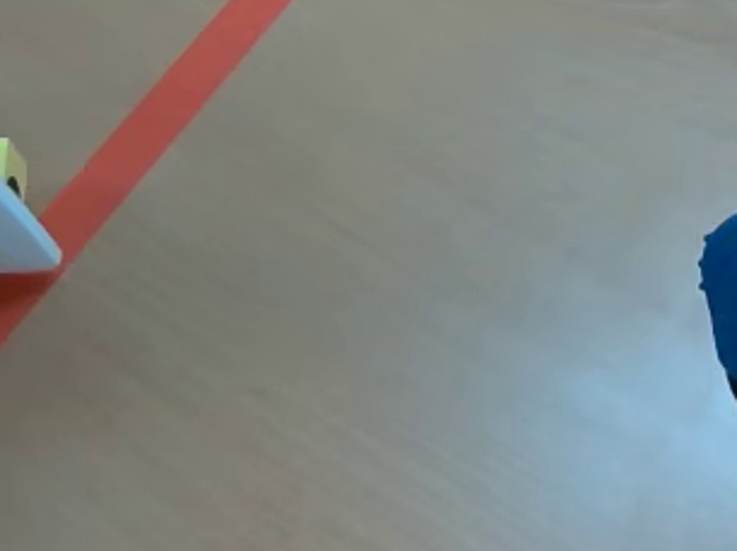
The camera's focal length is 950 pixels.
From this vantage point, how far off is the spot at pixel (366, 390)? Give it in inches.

The spot at pixel (366, 390) sits about 11.8 in away.

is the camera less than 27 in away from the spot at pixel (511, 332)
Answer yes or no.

Yes.

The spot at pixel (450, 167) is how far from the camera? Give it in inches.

Somewhere near 13.0 in.

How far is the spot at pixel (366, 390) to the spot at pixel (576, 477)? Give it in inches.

Best guess: 2.7 in.

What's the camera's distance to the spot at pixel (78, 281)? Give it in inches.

Its depth is about 12.4 in.

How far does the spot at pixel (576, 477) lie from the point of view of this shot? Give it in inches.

I'd say 11.4 in.

